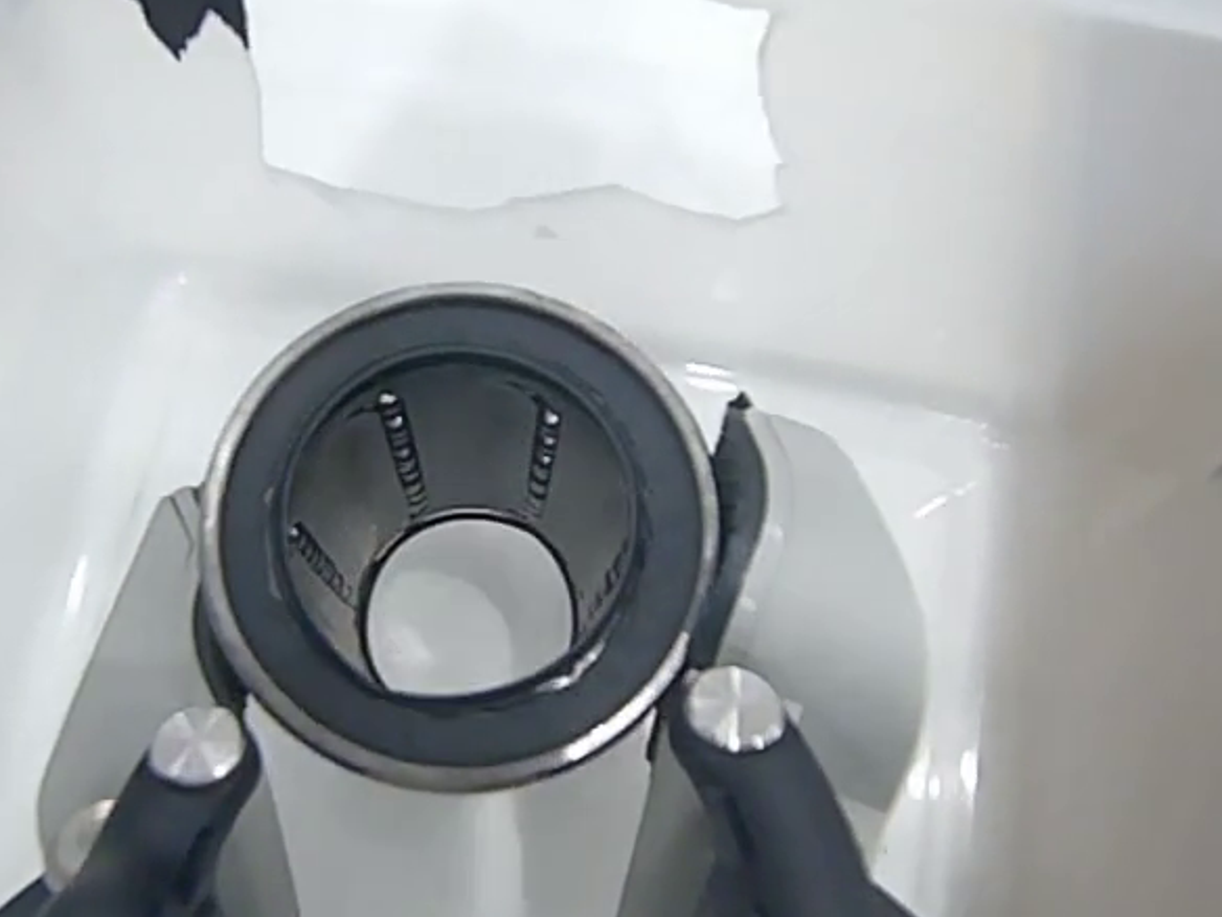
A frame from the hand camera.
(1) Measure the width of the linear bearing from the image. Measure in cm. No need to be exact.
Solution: Approx. 5 cm.
